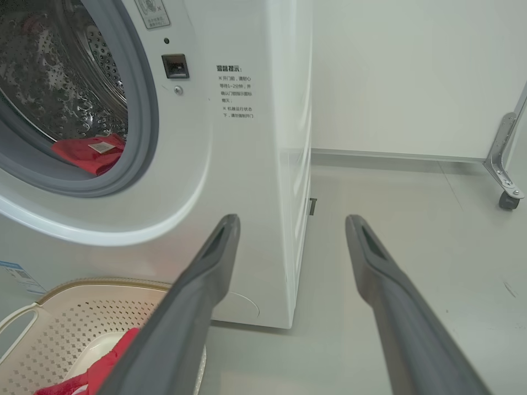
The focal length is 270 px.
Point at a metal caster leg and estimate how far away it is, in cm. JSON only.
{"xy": [514, 194], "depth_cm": 68.8}
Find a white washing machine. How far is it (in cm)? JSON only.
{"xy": [178, 75], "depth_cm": 23.6}
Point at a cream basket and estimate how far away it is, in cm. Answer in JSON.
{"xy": [87, 312], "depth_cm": 44.3}
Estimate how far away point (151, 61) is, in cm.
23.4
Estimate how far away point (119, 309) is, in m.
0.45
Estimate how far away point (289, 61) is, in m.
0.26
